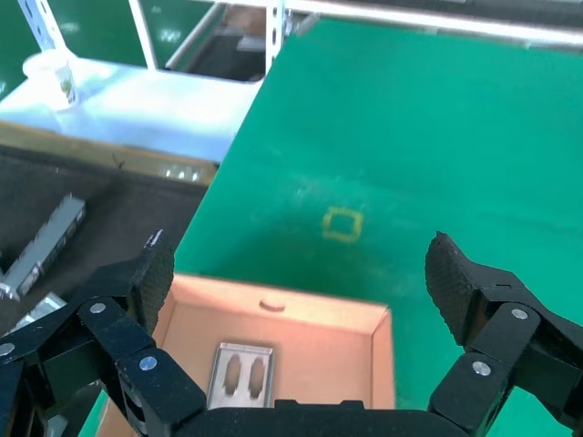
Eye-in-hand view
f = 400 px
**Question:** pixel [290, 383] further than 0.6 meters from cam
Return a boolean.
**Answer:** False

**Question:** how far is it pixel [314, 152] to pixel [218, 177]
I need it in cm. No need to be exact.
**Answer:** 12 centimeters.

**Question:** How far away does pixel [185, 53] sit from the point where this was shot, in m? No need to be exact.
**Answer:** 1.33 meters.

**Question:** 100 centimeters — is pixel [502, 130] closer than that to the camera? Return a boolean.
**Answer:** True

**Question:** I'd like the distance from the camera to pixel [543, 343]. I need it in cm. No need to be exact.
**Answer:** 11 centimeters.

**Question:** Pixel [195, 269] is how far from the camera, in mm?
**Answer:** 375 millimeters.

